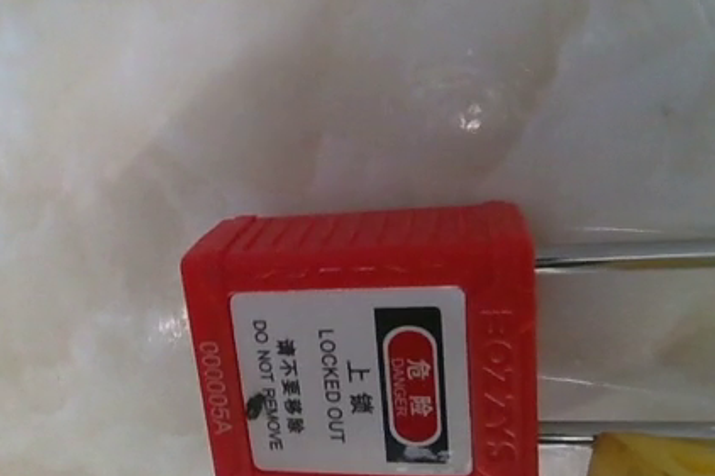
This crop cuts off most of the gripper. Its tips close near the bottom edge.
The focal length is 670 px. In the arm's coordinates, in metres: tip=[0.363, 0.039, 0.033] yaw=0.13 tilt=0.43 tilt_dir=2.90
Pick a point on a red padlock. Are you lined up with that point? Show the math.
Red padlock: at (366, 359)
Where the gripper would land: (301, 452)
Error right in the image ≈ 0.009 m
Error up in the image ≈ 0.018 m
Image right, in the arm's axes = (cos(yaw), sin(yaw)) = (cos(0.13), sin(0.13)) = (0.992, 0.130)
Image up, in the arm's axes = (-sin(yaw), cos(yaw)) = (-0.130, 0.992)
Move = error right × image right + error up × image up = 0.009 × (0.992, 0.130) + 0.018 × (-0.130, 0.992) = (0.007, 0.019) m
New position = tip + move = (0.363, 0.039) + (0.007, 0.019) = (0.370, 0.058) m
Length of the move = √(0.007² + 0.019²) = 0.02025 m
Lined up (within 0.02 m)? 0.02025 ≥ 0.02, so no
